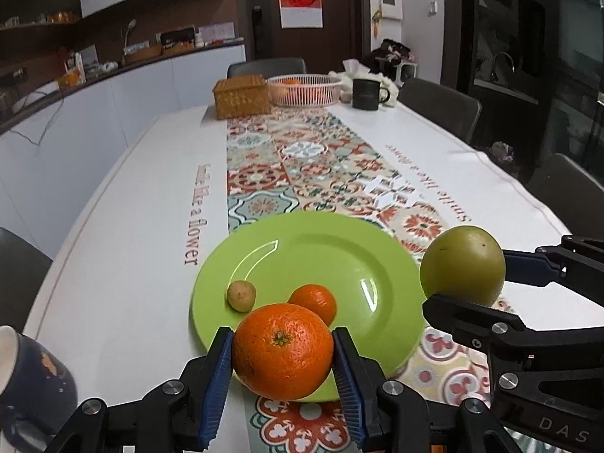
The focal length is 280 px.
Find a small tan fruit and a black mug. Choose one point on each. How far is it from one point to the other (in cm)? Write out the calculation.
Small tan fruit: pixel (241, 296), depth ≈ 24.4 cm
Black mug: pixel (366, 93), depth ≈ 70.6 cm
Offset across the image ≈ 60.2 cm
Depth offset = 70.6 − 24.4 = 46.2 cm
Distance = √(offset across the image² + depth offset²) = √(60.2² + 46.2²) = 75.9 cm
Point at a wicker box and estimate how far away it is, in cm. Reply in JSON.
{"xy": [241, 97], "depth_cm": 69.0}
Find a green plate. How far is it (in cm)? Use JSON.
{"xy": [331, 253], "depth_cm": 30.3}
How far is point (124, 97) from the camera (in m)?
1.403
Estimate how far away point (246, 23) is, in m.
1.464
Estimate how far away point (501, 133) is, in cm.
162.3
